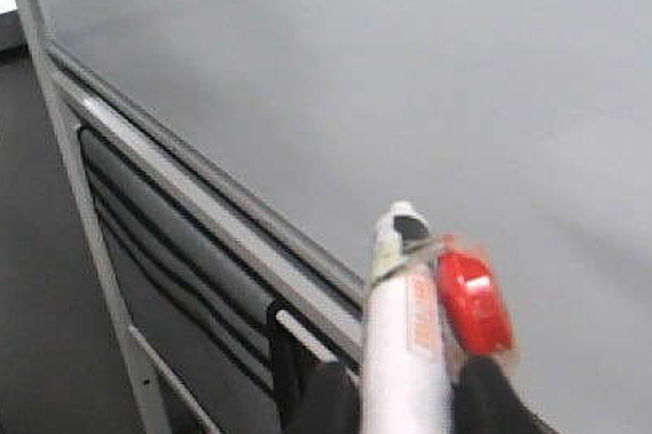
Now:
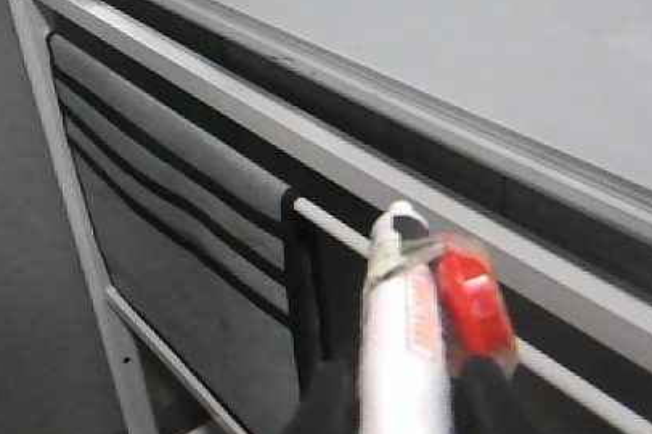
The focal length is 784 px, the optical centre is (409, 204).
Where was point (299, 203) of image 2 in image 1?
[280, 314]
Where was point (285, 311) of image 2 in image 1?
[270, 387]
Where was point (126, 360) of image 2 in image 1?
[145, 382]
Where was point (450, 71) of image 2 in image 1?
hidden
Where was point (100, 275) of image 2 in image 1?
[123, 316]
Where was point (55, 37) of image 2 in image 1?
[84, 132]
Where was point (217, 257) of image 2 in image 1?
[219, 336]
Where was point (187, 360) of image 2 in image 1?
[197, 399]
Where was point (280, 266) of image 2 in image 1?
[266, 355]
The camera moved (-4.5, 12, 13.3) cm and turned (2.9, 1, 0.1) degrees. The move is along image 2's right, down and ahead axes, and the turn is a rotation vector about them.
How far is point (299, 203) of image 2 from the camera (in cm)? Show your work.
In image 1: (280, 314)
Lens distortion: small
Without the rotation = (280, 314) rotated by (-2.9, -1, -0.1) degrees = (265, 355)
Disparity in y = 355 - 203 = 152 px
Pixels from centre = 355 - 204 = 151 px
Depth = (focal length * move down - pixels from centre * move ahead) / disparity = (784 * 12 - 151 * 13.3) / 152 = (9408 - 2008.3) / 152 = 7399.7 / 152 = 48.7 cm
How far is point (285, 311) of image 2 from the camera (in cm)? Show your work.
In image 1: (270, 387)
Lens distortion: small
Without the rotation = (270, 387) rotated by (-2.9, -1, -0.1) degrees = (254, 430)
Disparity in y = 430 - 311 = 119 px
Pixels from centre = 430 - 204 = 226 px
Depth = (focal length * move down - pixels from centre * move ahead) / disparity = (784 * 12 - 226 * 13.3) / 119 = (9408 - 3005.8) / 119 = 6402.2 / 119 = 53.8 cm
